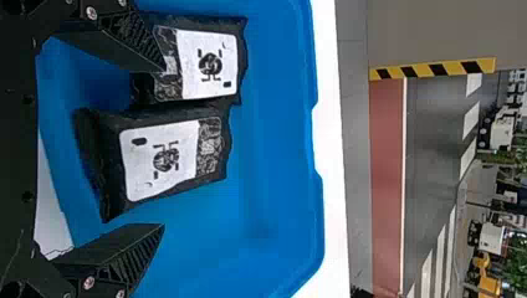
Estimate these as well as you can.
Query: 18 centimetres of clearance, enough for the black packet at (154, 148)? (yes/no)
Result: Yes
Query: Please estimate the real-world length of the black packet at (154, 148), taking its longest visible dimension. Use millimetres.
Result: Somewhere around 116 millimetres.
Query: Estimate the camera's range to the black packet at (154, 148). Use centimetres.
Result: That's 20.5 centimetres.
